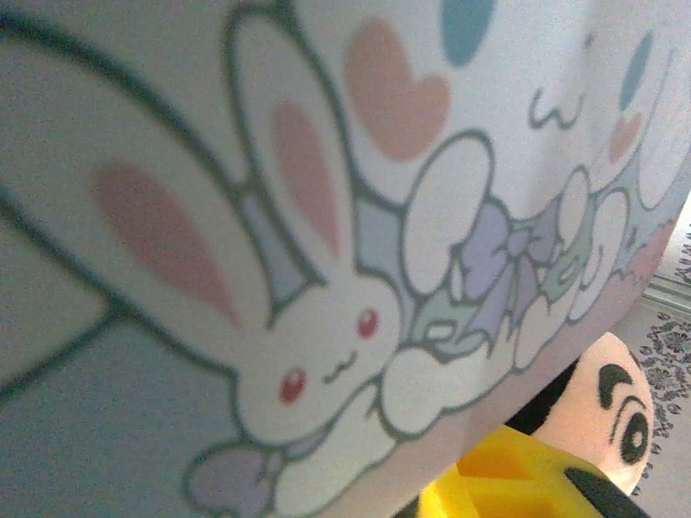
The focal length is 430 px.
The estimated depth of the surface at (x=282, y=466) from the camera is 44 millimetres.
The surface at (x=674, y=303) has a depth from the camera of 600 millimetres.
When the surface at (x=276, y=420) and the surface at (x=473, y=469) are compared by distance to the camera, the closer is the surface at (x=276, y=420).
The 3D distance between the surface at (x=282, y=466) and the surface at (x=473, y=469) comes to 34 millimetres.
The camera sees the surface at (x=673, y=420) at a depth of 550 millimetres.
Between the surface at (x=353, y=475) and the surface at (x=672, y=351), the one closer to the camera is the surface at (x=353, y=475).
